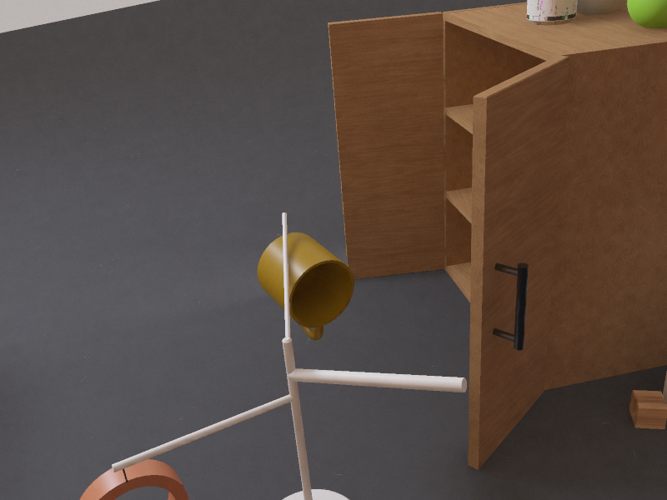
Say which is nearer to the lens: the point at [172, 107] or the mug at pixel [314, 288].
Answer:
The mug at pixel [314, 288]
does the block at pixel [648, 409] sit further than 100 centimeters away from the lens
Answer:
No
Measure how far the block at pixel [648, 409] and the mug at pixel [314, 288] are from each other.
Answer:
Approximately 44.9 centimeters
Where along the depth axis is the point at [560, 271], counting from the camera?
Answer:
Approximately 86.8 centimeters
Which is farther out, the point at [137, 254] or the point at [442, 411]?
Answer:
The point at [137, 254]
